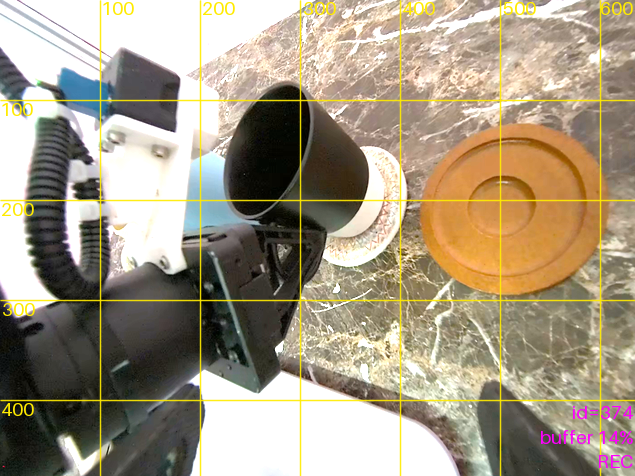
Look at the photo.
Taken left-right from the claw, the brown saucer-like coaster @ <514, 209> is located 4.6 inches right.
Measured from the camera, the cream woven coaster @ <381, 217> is 10.1 inches away.
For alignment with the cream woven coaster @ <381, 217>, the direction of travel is right.
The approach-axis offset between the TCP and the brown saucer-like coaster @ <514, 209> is 4.7 inches.
